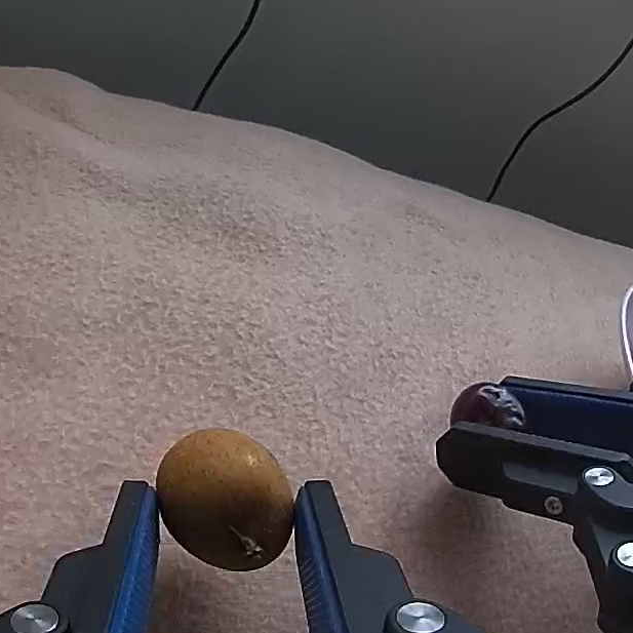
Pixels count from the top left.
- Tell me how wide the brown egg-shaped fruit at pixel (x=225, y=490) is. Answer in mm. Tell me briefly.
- Best guess: 26 millimeters.
